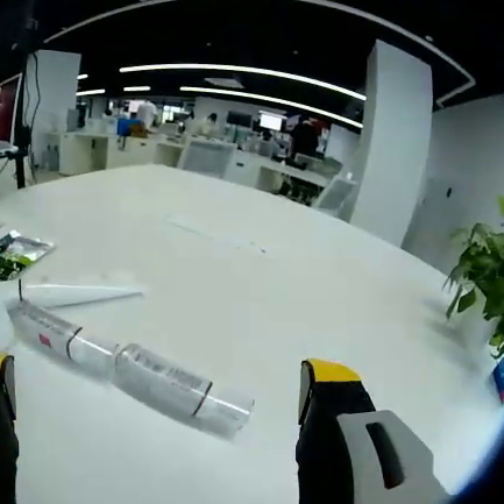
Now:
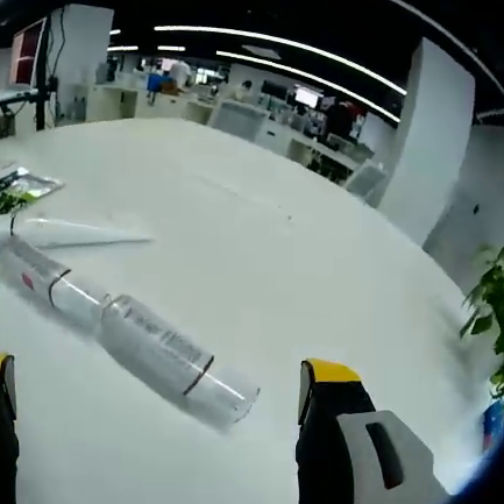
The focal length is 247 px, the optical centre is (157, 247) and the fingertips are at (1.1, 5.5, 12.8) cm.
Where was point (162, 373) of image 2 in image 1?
[172, 402]
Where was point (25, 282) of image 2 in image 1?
[41, 341]
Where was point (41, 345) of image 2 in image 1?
[61, 392]
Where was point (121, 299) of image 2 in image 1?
[129, 347]
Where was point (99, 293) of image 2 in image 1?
[110, 345]
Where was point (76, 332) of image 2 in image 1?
[93, 379]
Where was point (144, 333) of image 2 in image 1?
[153, 372]
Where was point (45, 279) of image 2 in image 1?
[62, 338]
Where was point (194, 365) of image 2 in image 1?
[197, 390]
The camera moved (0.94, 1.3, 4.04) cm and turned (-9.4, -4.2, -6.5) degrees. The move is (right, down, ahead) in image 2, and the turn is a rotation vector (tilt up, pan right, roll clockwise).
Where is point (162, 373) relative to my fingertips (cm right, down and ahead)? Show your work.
Same point in image 1: (172, 402)
Lens distortion: too large to triangulate
Estimated depth ≈ 15.5 cm
Right of the camera ≈ 0.4 cm
Down from the camera ≈ 8.6 cm
From the fingertips = (right, down, depth) − fingertips = (0.4, 8.6, 15.5) − (1.1, 5.5, 12.8) = (-0.7, 3.1, 2.7) cm
Is that point where the fingertips would close? no
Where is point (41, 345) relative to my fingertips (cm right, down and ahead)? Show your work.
Same point in image 1: (61, 392)
Lens distortion: too large to triangulate
Estimated depth ≈ 16.4 cm
Right of the camera ≈ -8.9 cm
Down from the camera ≈ 7.5 cm
From the fingertips = (right, down, depth) − fingertips = (-8.9, 7.5, 16.4) − (1.1, 5.5, 12.8) = (-10.0, 2.0, 3.6) cm
Is that point where the fingertips would close? no
